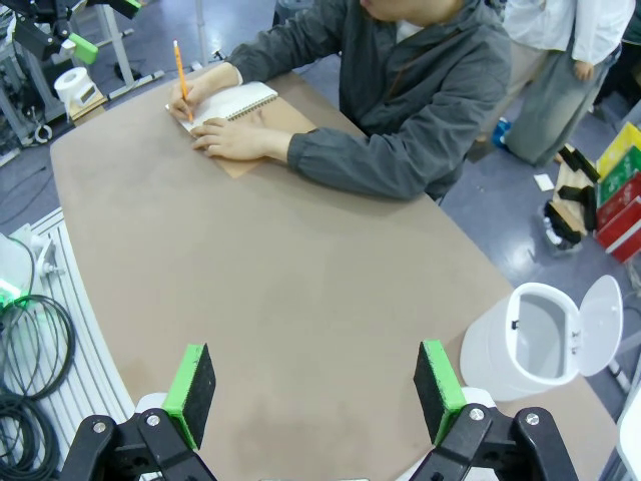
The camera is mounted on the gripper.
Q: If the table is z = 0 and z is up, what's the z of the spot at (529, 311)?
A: It's 79 mm up.
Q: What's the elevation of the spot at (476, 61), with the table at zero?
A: It's 221 mm up.
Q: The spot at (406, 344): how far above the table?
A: It's 0 mm up.
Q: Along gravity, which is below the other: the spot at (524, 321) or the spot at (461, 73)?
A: It's the spot at (524, 321).
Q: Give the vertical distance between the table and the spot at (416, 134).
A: Its height is 103 mm.
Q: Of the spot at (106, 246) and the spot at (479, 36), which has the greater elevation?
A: The spot at (479, 36) is higher.
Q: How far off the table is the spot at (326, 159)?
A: Its height is 61 mm.
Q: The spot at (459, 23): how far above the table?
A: Its height is 260 mm.
